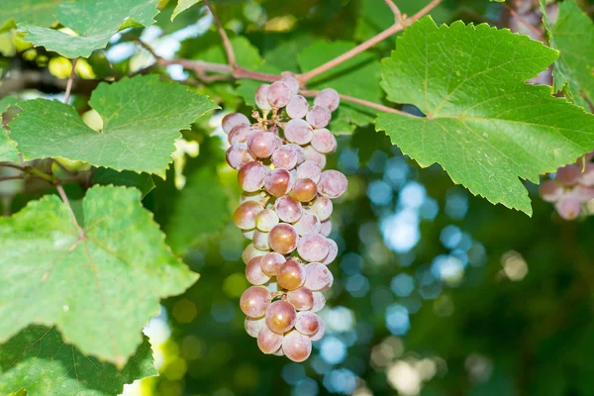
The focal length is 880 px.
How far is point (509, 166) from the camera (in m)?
0.563
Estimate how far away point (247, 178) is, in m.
0.534
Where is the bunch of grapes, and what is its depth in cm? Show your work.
Pixel: (286, 213)
Edges: (284, 74), (288, 357)
Apparent size = sqrt((288 - 284)^2 + (357 - 74)^2) = 283 px
Physical size: about 17.2 cm
Distance = focal length * physical size / apparent size = 880 * 17.2 / 283 = 53.5 cm
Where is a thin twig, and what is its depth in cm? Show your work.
Pixel: (70, 81)
Edges: (65, 102), (75, 57)
Apparent size = sqrt((75 - 65)^2 + (102 - 57)^2) = 46 px
Physical size: about 3.0 cm
Distance = focal length * physical size / apparent size = 880 * 3.0 / 46 = 57.4 cm
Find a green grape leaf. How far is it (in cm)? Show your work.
Pixel: (123, 125)
Edges: (12, 137), (216, 107)
Apparent size = sqrt((216 - 12)^2 + (137 - 107)^2) = 206 px
Physical size: about 12.3 cm
Distance = focal length * physical size / apparent size = 880 * 12.3 / 206 = 52.5 cm
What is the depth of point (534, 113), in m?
0.563
